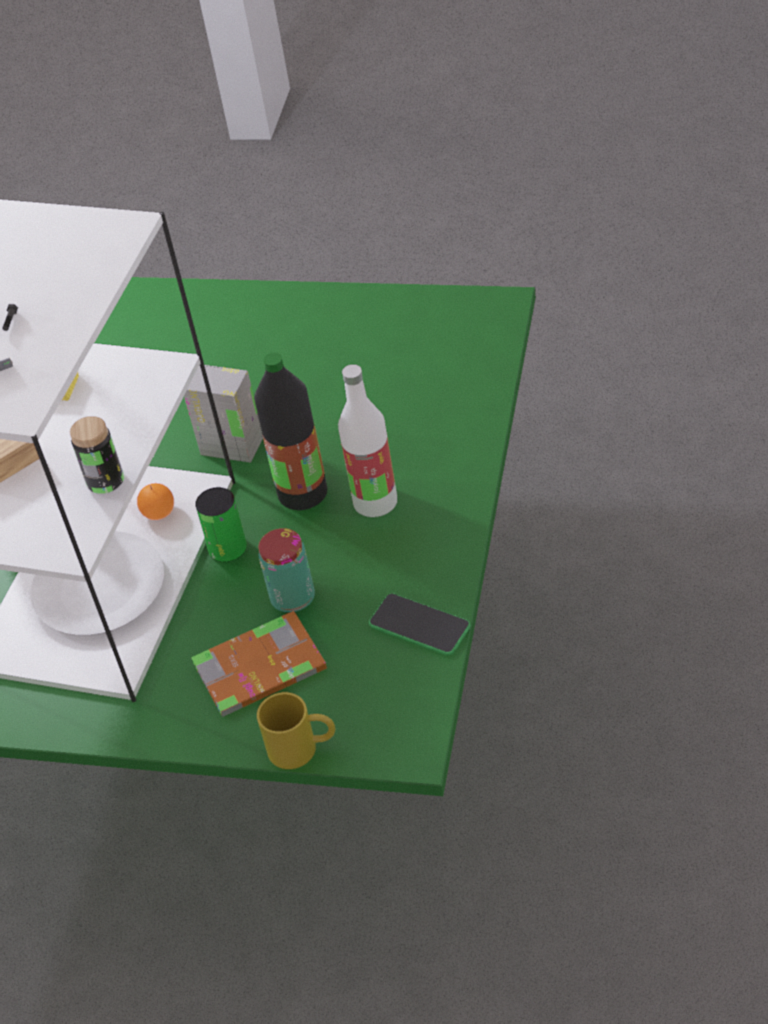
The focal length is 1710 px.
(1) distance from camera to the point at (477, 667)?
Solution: 3.50 m
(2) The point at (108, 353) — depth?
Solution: 2.82 m
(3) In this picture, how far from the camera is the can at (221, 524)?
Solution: 2.81 m
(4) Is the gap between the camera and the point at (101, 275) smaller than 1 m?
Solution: No
